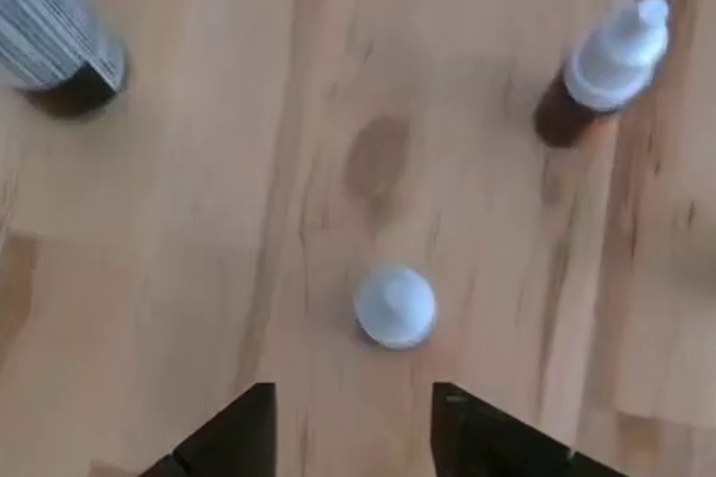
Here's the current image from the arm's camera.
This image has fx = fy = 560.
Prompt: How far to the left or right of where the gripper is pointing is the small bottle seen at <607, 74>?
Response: right: 5.6 cm

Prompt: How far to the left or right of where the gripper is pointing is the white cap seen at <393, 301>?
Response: right: 0.8 cm

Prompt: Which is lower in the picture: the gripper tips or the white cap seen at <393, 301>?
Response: the gripper tips

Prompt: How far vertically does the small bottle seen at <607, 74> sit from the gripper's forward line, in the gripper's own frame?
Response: up: 6.2 cm

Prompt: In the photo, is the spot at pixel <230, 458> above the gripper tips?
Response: no

